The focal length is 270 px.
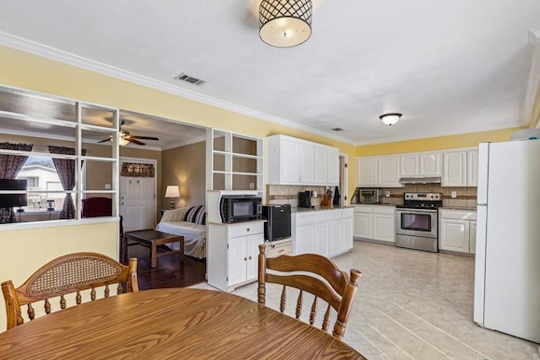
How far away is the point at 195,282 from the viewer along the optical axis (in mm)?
3527

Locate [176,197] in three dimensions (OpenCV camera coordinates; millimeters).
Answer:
(-2452, 459, 7005)

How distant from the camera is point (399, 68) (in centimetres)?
273

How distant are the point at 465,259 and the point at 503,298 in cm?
288

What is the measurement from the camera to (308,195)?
200 inches

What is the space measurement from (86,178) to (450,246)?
26.3 ft

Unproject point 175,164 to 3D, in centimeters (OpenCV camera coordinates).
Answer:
(-255, -41, 722)

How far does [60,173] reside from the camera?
6034 millimetres

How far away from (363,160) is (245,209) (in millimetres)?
4241

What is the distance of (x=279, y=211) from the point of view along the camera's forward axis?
390 cm

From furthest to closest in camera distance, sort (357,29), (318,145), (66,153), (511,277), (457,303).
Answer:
1. (66,153)
2. (318,145)
3. (457,303)
4. (511,277)
5. (357,29)

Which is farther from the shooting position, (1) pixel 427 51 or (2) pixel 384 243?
(2) pixel 384 243

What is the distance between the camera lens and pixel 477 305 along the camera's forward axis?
2.56 meters

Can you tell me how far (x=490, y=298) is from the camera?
98.7 inches

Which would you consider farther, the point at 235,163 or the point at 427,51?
the point at 235,163

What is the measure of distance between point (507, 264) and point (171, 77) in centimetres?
367

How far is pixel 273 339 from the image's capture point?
92 cm

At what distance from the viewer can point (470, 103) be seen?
377 cm

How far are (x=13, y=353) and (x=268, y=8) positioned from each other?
77.9 inches

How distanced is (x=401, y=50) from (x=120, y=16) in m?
2.22

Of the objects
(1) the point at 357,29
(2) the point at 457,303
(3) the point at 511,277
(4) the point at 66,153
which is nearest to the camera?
(1) the point at 357,29

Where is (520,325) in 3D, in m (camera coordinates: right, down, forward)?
(2.14, 1.24, 2.36)

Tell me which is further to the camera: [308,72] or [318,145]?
[318,145]
